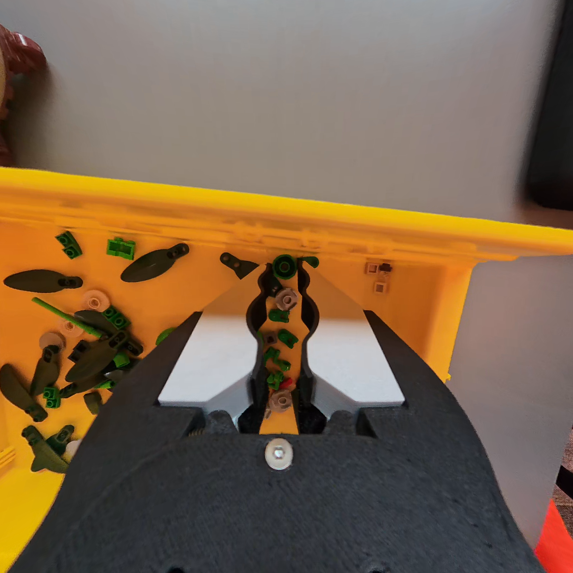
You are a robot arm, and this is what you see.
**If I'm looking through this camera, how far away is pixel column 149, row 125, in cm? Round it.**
Roughly 15 centimeters from the viewpoint.

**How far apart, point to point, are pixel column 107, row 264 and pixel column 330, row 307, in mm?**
Approximately 150 millimeters.

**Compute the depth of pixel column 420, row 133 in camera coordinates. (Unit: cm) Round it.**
Somewhere near 15 centimeters.

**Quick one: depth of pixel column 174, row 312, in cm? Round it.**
Maybe 16 centimeters.

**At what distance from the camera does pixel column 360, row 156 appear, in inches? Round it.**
Close to 6 inches.

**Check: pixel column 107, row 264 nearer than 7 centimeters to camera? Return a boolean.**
False

